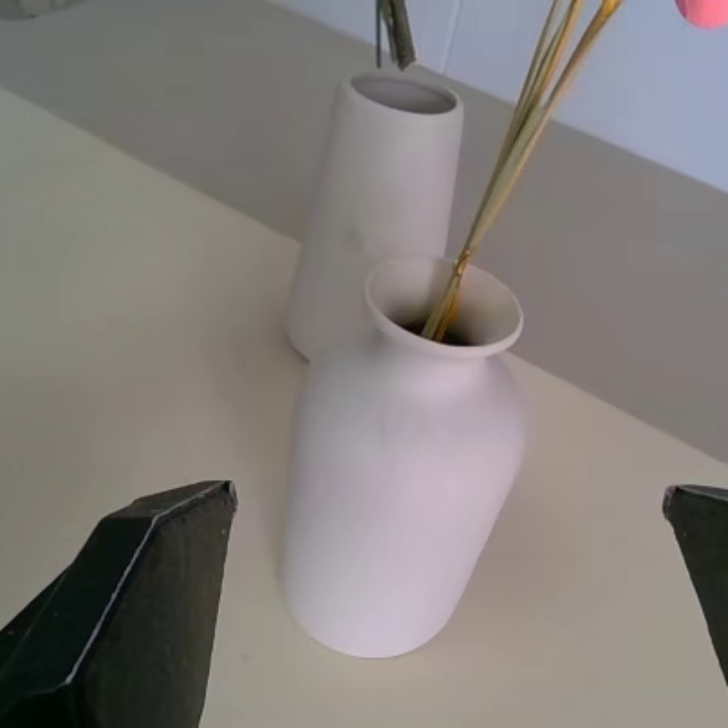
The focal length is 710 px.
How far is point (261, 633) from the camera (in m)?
0.280
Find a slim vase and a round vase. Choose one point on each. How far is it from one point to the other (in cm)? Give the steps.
Slim vase: at (374, 201), depth ≈ 32.3 cm
Round vase: at (396, 477), depth ≈ 22.0 cm
Offset across the image ≈ 11.9 cm
Depth offset = 32.3 - 22.0 = 10.3 cm
Total distance = √(offset across the image² + depth offset²) = √(11.9² + 10.3²) = 15.7 cm
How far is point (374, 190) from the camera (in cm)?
32.0
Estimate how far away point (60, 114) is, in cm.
56.6
